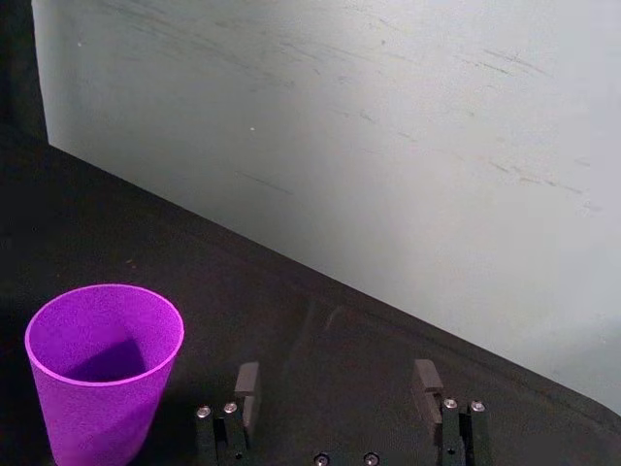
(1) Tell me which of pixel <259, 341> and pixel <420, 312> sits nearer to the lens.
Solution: pixel <259, 341>
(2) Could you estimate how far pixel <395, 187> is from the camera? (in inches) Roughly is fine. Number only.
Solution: 26
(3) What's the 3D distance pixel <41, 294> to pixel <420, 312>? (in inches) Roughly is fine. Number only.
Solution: 25
